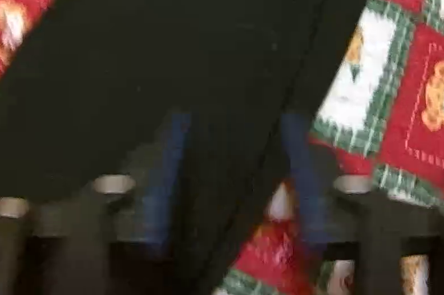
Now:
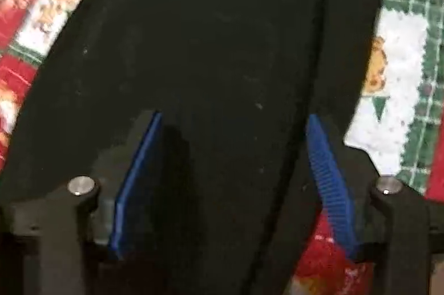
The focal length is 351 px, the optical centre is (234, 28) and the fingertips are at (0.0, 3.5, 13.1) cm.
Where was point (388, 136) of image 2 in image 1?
[359, 93]
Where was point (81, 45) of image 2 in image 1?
out of view
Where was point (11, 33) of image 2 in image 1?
out of view
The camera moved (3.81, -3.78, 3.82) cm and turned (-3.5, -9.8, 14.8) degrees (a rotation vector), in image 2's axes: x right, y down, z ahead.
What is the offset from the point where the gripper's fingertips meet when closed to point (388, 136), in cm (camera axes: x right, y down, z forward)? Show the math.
Match in image 1: (359, 93)
Lens distortion: too large to triangulate
Estimated depth ≈ 11.6 cm
Right of the camera ≈ 5.7 cm
Down from the camera ≈ 4.0 cm
Offset = (right, down, depth) - fingertips = (5.7, 4.0, 11.6) - (0.0, 3.5, 13.1) = (5.7, 0.5, -1.5) cm
Between the fingers? no
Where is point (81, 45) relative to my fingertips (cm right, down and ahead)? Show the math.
Match in image 1: out of view, so can't triangulate
Estimated depth ≈ 16.9 cm
Right of the camera ≈ -7.9 cm
Down from the camera ≈ 0.9 cm
Offset = (right, down, depth) - fingertips = (-7.9, 0.9, 16.9) - (0.0, 3.5, 13.1) = (-7.9, -2.6, 3.8) cm
Between the fingers? no
